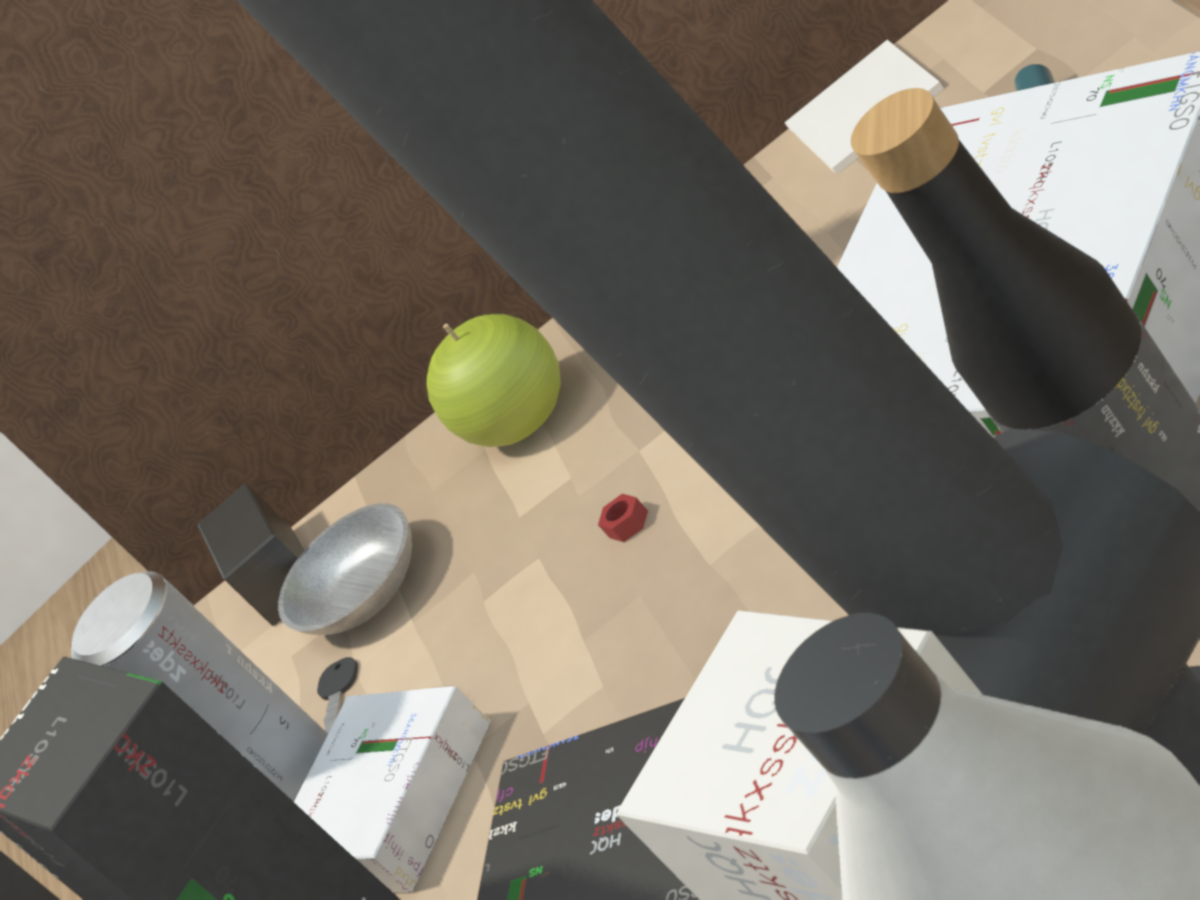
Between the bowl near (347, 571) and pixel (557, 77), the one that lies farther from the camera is the bowl near (347, 571).
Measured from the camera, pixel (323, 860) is 94.1 centimetres away.
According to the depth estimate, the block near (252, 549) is 125.3 centimetres from the camera.
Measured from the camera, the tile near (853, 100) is 127.8 centimetres away.
